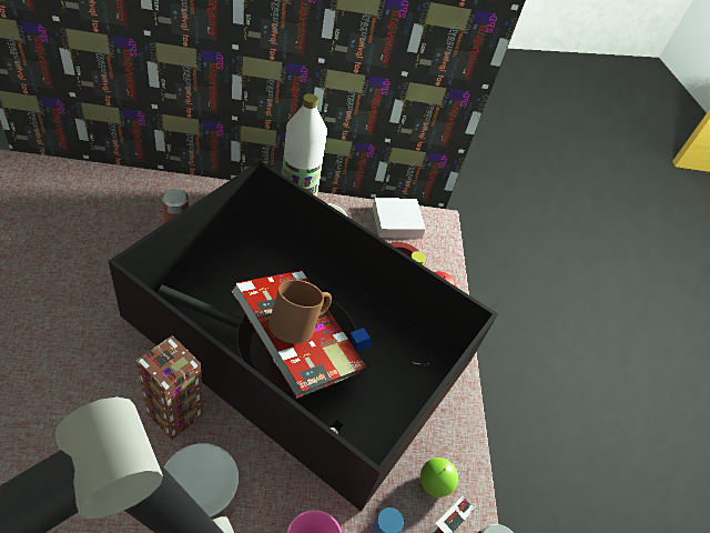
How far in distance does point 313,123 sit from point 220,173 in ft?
1.578

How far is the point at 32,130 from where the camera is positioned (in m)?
1.574

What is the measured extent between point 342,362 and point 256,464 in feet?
0.764

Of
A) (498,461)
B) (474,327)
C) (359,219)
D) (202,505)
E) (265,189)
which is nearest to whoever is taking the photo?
(202,505)

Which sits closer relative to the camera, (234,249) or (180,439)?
(180,439)

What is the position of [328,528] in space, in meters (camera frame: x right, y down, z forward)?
(-0.040, 0.405, 0.948)

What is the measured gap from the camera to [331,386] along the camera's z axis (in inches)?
46.76

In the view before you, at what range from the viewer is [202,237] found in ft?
4.238

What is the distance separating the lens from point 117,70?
1.437 metres

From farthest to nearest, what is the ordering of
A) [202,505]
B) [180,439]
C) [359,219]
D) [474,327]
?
[359,219], [474,327], [180,439], [202,505]

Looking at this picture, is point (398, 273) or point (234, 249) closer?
point (398, 273)

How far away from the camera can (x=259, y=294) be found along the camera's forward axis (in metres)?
1.137

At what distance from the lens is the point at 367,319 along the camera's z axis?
1.307 m

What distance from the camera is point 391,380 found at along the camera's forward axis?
1.219m

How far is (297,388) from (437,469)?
0.915 feet

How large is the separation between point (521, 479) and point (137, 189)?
1579 millimetres

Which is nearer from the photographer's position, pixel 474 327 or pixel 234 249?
pixel 474 327

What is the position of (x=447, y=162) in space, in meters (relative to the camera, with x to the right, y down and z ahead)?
(0.247, -0.276, 1.627)

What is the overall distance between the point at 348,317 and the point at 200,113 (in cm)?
67.1

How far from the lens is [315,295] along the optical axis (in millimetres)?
1099

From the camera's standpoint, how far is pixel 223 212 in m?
1.308

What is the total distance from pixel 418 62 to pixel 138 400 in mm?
941

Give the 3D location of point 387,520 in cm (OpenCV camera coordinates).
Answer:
(5.3, 41.3, 99.6)
